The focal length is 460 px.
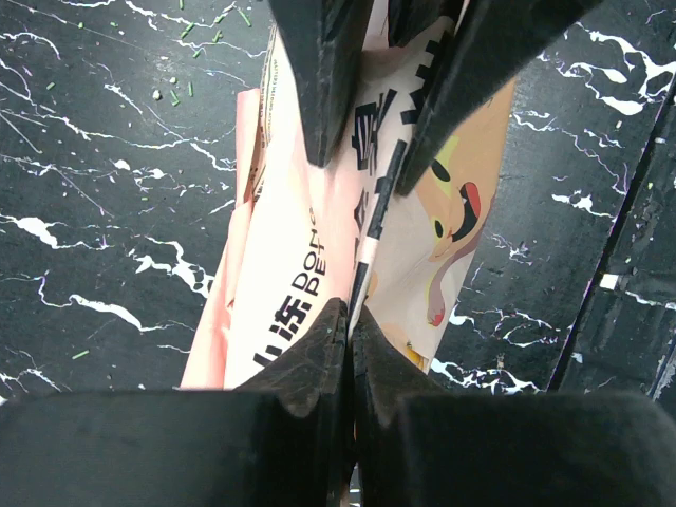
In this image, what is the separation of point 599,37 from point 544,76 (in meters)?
0.040

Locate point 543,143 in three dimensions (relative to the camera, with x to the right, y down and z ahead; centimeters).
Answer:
(12.7, -6.8, 27.8)

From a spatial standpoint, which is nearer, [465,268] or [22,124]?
[465,268]

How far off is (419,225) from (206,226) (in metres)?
0.163

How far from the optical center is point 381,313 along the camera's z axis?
16.7cm

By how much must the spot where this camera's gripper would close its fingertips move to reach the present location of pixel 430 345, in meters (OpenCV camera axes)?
(0.035, 0.020, 0.040)

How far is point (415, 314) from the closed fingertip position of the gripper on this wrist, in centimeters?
4.5

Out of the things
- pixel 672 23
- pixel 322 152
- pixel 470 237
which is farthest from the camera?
pixel 672 23

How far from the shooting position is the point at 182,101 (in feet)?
0.920

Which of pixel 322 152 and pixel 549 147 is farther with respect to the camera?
pixel 549 147

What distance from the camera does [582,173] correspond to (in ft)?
0.916

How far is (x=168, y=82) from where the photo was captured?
279 mm

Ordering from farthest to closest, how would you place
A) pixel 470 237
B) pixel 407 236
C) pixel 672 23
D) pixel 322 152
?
1. pixel 672 23
2. pixel 470 237
3. pixel 407 236
4. pixel 322 152

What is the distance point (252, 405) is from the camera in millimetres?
35

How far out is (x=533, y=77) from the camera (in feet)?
0.895

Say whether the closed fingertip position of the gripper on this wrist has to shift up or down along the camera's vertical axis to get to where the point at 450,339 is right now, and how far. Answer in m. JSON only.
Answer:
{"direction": "down", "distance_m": 0.037}

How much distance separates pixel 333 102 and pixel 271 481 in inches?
3.83

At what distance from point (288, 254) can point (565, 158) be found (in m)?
0.205

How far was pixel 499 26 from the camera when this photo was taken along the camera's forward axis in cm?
8.4

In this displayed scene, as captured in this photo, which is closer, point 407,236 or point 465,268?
point 407,236

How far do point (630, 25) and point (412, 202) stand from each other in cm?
21.7

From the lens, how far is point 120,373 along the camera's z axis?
0.302 meters

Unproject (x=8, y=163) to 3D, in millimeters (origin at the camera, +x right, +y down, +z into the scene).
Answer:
(-203, -56, 288)

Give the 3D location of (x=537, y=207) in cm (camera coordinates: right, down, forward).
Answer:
(12.6, -2.9, 28.2)

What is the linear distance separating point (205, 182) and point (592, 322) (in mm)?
265

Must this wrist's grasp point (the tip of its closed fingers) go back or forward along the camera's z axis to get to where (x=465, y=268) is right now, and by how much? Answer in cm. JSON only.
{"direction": "forward", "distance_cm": 6.7}

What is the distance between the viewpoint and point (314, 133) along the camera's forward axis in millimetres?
127
